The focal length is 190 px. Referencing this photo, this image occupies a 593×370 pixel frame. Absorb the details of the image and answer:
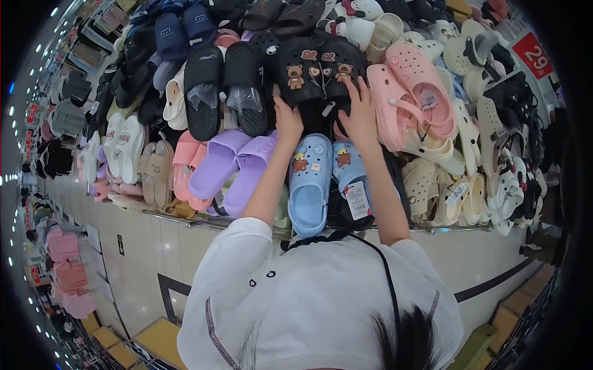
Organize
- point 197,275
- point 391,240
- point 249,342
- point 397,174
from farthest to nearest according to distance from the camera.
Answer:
1. point 397,174
2. point 391,240
3. point 197,275
4. point 249,342

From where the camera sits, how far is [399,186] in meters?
0.434

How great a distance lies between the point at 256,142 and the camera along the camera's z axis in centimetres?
45.6

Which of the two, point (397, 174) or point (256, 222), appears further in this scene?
point (397, 174)

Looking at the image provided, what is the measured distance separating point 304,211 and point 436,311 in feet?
1.189

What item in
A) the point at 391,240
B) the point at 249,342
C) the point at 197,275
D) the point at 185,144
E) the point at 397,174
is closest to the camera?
the point at 249,342

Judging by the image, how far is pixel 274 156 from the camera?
38.3 cm

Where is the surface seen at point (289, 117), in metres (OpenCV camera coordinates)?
(0.009, -0.152, 0.400)

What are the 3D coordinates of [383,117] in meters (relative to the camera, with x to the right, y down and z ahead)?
(0.202, -0.142, 0.333)

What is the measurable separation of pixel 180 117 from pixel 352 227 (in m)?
0.592

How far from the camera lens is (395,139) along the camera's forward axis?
32.5 cm

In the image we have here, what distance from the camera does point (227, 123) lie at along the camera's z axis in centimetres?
49.7

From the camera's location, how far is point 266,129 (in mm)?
488

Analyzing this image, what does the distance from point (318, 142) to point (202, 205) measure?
397mm

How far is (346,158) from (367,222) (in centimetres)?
17.4

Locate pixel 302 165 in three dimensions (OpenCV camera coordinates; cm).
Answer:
(3.7, -4.6, 42.2)

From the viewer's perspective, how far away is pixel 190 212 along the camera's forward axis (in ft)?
2.317

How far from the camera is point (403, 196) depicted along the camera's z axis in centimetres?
43.7

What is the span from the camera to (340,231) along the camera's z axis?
509 mm

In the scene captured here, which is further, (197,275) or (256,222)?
(256,222)

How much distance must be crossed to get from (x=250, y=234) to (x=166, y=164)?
461 mm

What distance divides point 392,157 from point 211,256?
478mm

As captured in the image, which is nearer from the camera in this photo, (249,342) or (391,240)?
(249,342)
